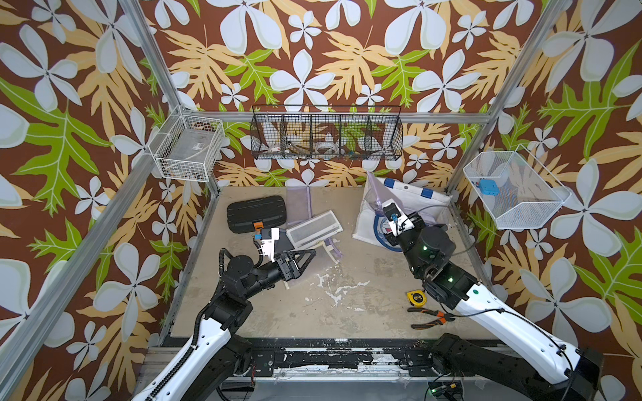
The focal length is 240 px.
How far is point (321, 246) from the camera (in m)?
1.004
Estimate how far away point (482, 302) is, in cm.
48.0
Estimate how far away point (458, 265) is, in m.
0.974
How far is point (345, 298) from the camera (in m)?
0.890
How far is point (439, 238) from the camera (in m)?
0.500
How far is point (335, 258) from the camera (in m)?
0.980
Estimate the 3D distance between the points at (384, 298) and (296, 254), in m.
0.460
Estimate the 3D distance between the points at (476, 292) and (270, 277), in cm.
45.5
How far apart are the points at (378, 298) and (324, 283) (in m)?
0.203
